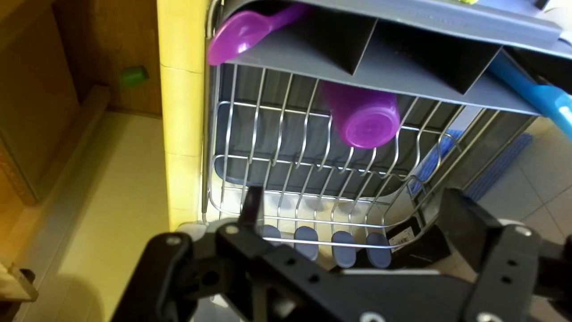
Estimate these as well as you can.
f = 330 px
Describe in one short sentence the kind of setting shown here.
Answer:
It looks like a kitchen area with yellow tiles and wooden cabinetry.
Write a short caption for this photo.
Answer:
Robot gripper above a dish rack
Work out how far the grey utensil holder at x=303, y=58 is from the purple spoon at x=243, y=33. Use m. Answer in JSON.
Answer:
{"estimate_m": 0.051}
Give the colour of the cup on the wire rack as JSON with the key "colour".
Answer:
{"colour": "purple"}
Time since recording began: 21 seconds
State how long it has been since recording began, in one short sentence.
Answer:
It has been 21 seconds since recording began.
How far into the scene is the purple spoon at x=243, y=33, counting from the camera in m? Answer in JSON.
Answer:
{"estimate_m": 0.218}
